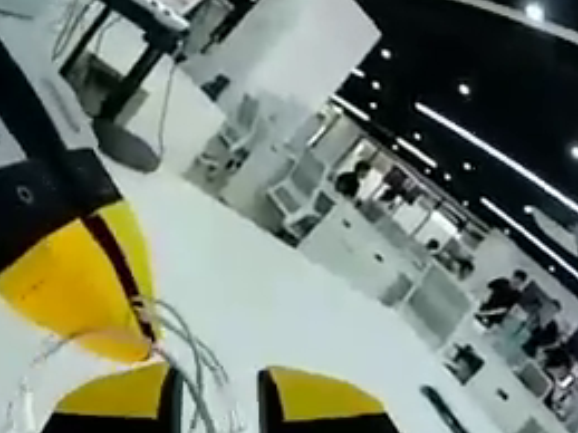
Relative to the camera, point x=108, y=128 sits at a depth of 56.2 cm.
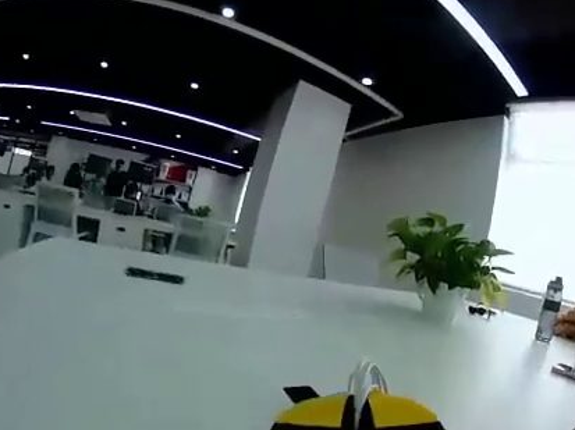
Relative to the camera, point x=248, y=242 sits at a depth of 296.3 cm.
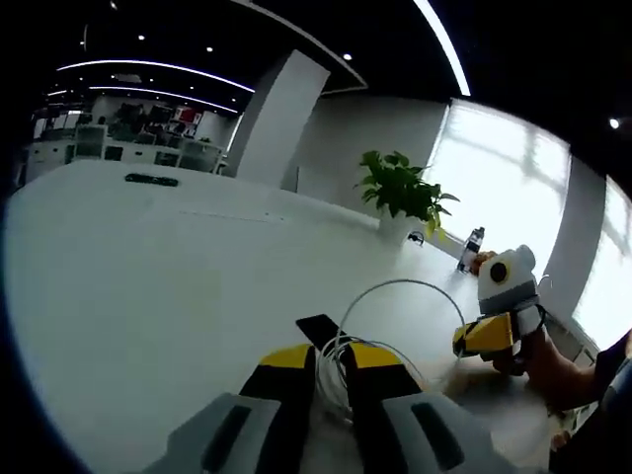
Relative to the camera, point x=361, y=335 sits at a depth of 17.7 cm.
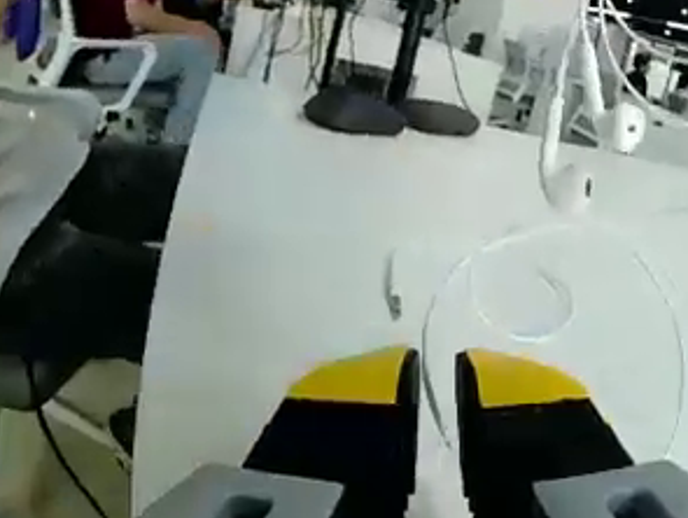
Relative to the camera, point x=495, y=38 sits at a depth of 415.7 cm.
